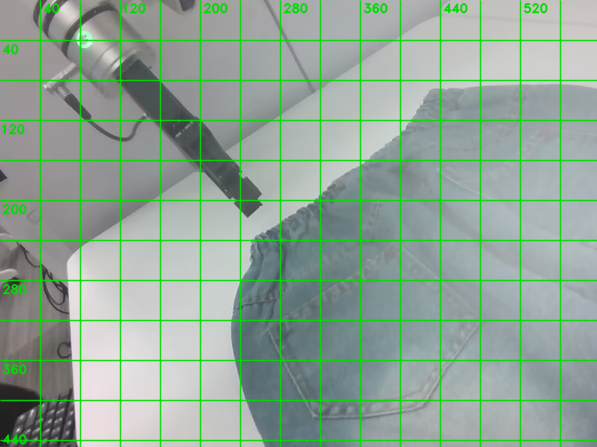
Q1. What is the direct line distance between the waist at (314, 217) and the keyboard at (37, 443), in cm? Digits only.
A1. 30.4

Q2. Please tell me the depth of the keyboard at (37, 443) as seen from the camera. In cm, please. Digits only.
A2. 53.9

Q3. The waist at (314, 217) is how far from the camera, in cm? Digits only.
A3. 57.4

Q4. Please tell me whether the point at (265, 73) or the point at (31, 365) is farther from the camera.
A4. point at (31, 365)

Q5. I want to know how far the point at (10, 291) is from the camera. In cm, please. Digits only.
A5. 324.1

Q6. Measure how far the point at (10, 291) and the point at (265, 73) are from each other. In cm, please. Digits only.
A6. 283.9

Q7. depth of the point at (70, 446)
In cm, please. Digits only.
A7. 51.1

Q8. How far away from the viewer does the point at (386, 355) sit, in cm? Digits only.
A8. 40.7

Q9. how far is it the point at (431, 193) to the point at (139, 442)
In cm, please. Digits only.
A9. 29.1

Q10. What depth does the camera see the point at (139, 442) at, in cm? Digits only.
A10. 46.2

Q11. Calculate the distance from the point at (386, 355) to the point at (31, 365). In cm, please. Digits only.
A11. 236.7

